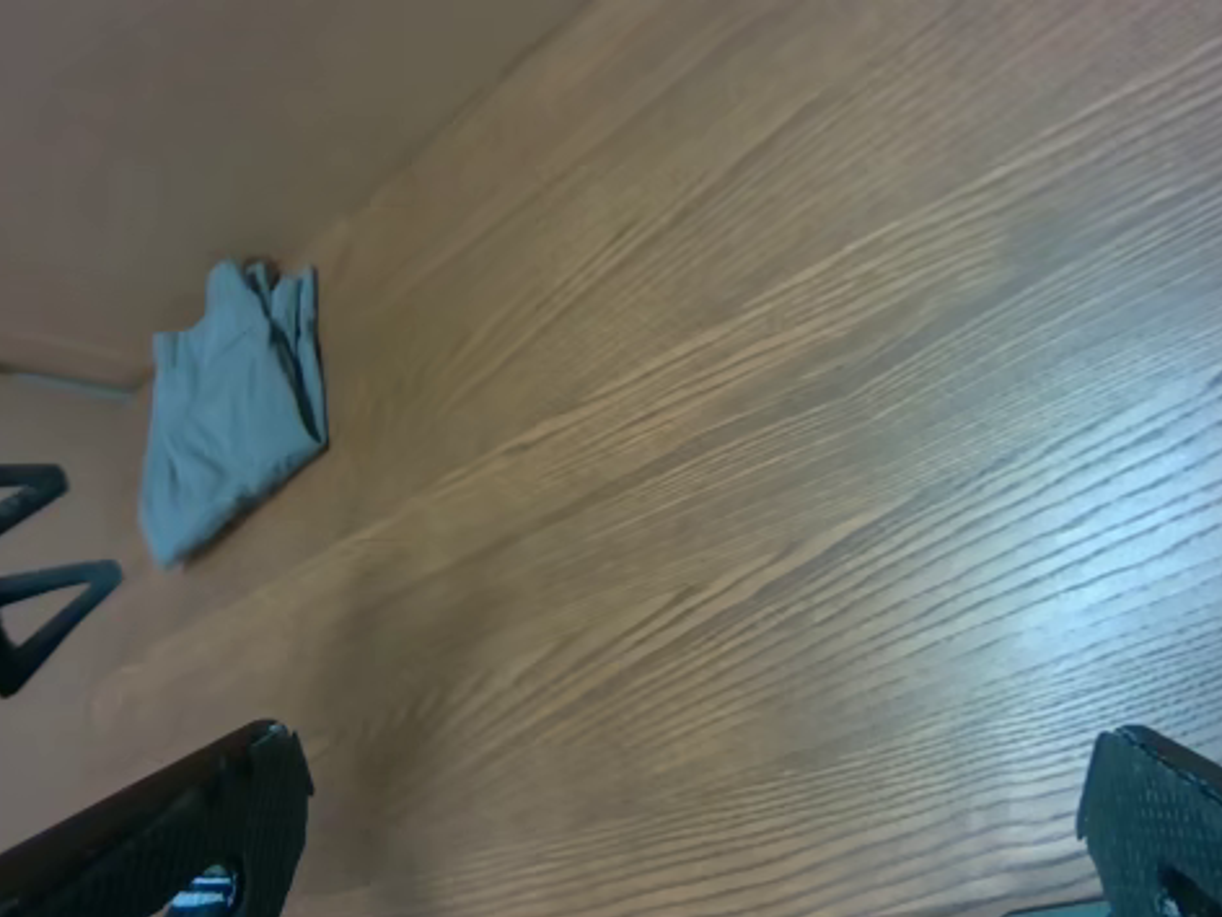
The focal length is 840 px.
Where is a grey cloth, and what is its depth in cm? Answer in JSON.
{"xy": [239, 418], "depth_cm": 83.4}
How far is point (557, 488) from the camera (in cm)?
60.7
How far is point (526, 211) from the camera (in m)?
0.707
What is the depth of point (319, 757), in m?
0.692
